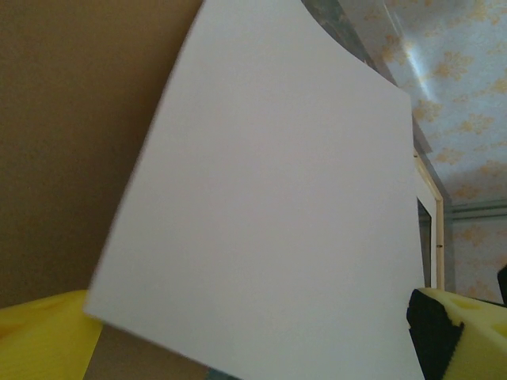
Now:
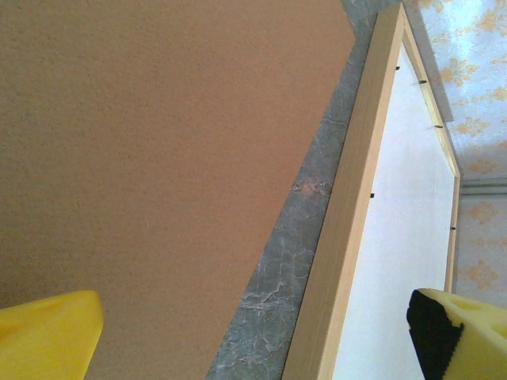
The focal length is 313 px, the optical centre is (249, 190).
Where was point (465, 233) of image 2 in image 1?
[460, 255]
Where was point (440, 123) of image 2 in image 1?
[415, 153]
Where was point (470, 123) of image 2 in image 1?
[447, 152]
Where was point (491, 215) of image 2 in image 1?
[482, 237]
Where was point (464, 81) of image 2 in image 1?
[434, 118]
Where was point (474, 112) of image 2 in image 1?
[449, 143]
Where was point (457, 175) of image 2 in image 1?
[439, 198]
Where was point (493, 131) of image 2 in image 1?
[468, 158]
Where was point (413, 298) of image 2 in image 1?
on the gripper
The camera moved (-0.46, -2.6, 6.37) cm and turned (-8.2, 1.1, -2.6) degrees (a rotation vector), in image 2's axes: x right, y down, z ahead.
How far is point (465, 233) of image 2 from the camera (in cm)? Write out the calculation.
Match in image 1: (460, 255)
Lens distortion: small
Without the rotation = (460, 255) rotated by (8.2, -1.1, 2.6) degrees = (445, 218)
Shift in x = 445 - 465 = -20 px
Pixels from centre = 445 - 249 = 196 px
Depth = (focal length * move right - pixels from centre * move ahead) / shift = (313 * (-0.46) - 196 * 6.37) / (-20) = (-143.98 - 1248.52) / (-20) = -1392.5 / (-20) = 69.6 cm
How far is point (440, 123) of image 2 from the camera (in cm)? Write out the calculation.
Match in image 1: (415, 153)
Lens distortion: small
Without the rotation = (415, 153) rotated by (8.2, -1.1, 2.6) degrees = (414, 115)
Shift in x = 414 - 440 = -26 px
Pixels from centre = 414 - 249 = 165 px
Depth = (focal length * move right - pixels from centre * move ahead) / shift = (313 * (-0.46) - 165 * 6.37) / (-26) = (-143.98 - 1051.05) / (-26) = -1195.03 / (-26) = 46.0 cm
